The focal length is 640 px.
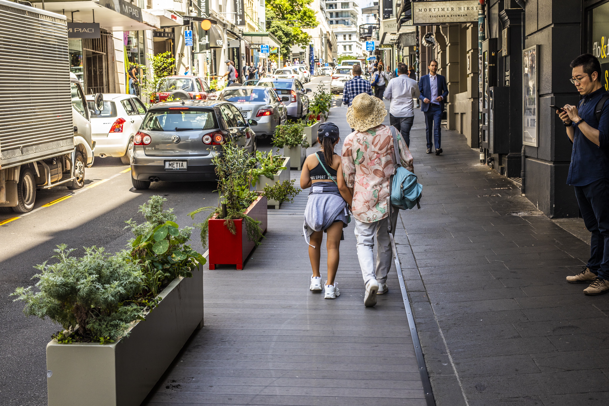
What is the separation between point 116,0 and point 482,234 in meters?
17.7

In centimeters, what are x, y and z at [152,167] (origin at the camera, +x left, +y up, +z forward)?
(263, 61, 1107)

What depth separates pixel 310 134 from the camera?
17.3m

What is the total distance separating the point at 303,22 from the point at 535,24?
68.6 meters

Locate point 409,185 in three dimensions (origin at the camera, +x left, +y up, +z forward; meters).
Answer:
(-0.85, 0.14, 5.19)

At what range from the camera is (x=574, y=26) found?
7918mm

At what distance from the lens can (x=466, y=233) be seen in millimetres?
7754

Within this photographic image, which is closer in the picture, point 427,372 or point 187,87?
point 427,372

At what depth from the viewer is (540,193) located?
8609mm

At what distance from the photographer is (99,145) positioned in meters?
14.5

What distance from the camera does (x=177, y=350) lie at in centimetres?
433

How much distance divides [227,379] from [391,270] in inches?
114

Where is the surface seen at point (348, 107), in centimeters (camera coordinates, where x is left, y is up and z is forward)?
(-41, 88, 593)

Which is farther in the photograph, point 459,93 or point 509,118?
point 459,93

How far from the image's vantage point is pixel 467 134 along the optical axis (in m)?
16.5

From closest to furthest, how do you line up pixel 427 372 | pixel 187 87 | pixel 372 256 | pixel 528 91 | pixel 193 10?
pixel 427 372, pixel 372 256, pixel 528 91, pixel 187 87, pixel 193 10

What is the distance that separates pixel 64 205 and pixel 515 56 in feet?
26.0

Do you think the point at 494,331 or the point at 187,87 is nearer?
the point at 494,331

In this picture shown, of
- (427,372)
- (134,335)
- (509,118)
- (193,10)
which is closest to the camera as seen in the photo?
(134,335)

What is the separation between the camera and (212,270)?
6598mm

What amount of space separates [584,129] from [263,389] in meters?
3.28

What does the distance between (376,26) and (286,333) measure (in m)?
72.7

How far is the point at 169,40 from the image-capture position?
36.8 metres
